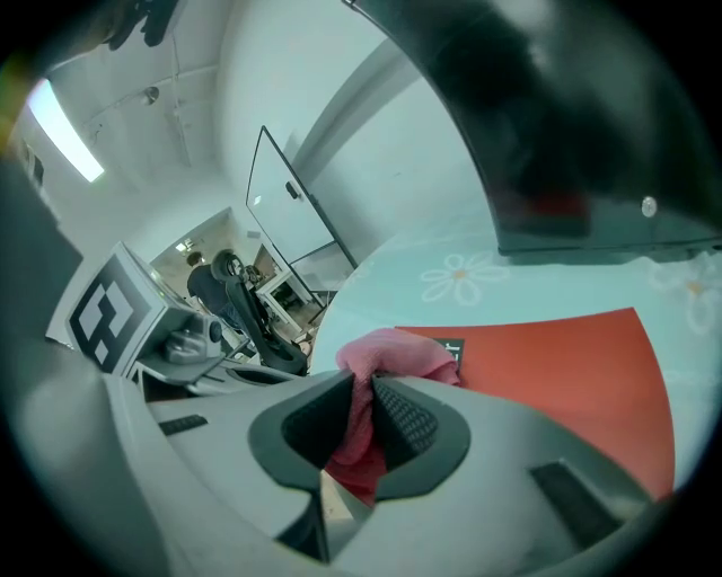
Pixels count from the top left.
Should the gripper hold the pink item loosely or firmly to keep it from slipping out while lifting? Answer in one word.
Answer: Firmly
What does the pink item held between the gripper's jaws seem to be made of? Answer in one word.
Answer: Fabric
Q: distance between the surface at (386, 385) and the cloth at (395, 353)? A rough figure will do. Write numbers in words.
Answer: three centimetres
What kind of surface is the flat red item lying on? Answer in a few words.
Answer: A pale blue-green surface with a flower pattern
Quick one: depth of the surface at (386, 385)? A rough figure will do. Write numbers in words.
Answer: nine centimetres
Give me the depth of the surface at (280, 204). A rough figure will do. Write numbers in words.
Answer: one hundred sixteen centimetres
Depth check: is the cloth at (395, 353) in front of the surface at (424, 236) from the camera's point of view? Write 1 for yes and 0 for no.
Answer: 1
